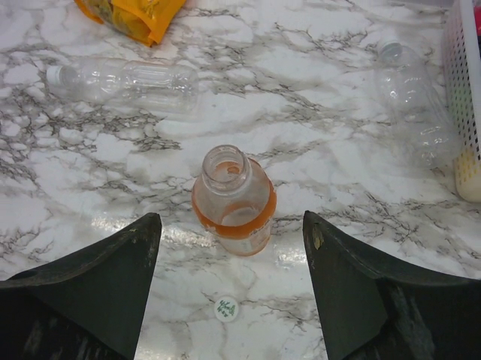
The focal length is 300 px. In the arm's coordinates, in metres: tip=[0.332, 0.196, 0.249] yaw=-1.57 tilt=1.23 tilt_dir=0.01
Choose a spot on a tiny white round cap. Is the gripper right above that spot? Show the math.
Tiny white round cap: at (226, 307)
Where the gripper would land: (244, 263)
Error right in the image ≈ -0.022 m
Error up in the image ≈ -0.050 m
Image right, in the arm's axes = (cos(yaw), sin(yaw)) = (cos(-1.57), sin(-1.57)) = (0.001, -1.000)
Image up, in the arm's axes = (-sin(yaw), cos(yaw)) = (1.000, 0.001)
Move = error right × image right + error up × image up = -0.022 × (0.001, -1.000) + (-0.050) × (1.000, 0.001) = (-0.050, 0.022) m
Target = tip + move = (0.332, 0.196) + (-0.050, 0.022) = (0.282, 0.218) m
Distance to move = √((-0.050)² + 0.022²) = 0.055 m
Lined up (within 0.02 m)? 0.055 ≥ 0.02, so no
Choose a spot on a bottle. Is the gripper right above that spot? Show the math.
Bottle: at (99, 80)
Where the gripper would land: (244, 263)
Error right in the image ≈ -0.219 m
Error up in the image ≈ 0.274 m
Image right, in the arm's axes = (cos(yaw), sin(yaw)) = (cos(-1.57), sin(-1.57)) = (0.001, -1.000)
Image up, in the arm's axes = (-sin(yaw), cos(yaw)) = (1.000, 0.001)
Move = error right × image right + error up × image up = -0.219 × (0.001, -1.000) + 0.274 × (1.000, 0.001) = (0.274, 0.219) m
Target = tip + move = (0.332, 0.196) + (0.274, 0.219) = (0.606, 0.415) m
Distance to move = √(0.274² + 0.219²) = 0.351 m
Lined up (within 0.02 m)? 0.351 ≥ 0.02, so no
